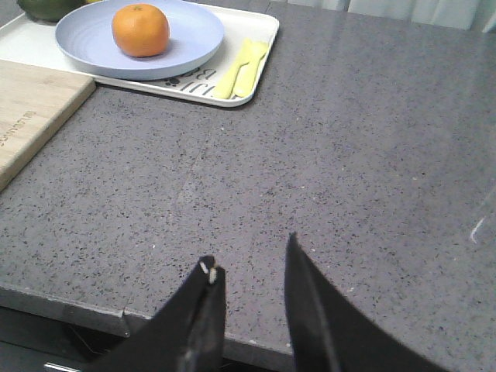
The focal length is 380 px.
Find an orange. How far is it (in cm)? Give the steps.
Position in the image: (140, 25)
Endpoints: (112, 30), (169, 30)
Apparent size = 169 - 112 = 57 px
Physical size ≈ 7.2 cm
Distance from the camera = focal length * physical size / apparent size = 380 * 7.2 / 57 = 48.0 cm
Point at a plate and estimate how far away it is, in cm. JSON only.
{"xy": [83, 32], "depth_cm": 56.6}
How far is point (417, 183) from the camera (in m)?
0.391
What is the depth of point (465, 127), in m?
0.465
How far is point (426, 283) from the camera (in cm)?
31.0
